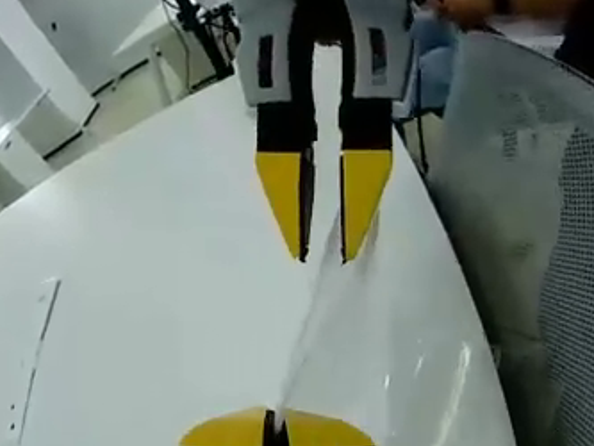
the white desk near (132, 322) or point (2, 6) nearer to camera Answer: white desk near (132, 322)
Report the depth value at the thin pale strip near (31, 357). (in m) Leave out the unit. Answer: 0.461
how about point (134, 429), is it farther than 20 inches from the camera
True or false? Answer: False
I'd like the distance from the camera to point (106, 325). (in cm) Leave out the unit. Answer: 44.1
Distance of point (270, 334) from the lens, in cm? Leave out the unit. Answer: 34.8
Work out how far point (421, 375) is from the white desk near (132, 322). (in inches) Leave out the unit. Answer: 13.4
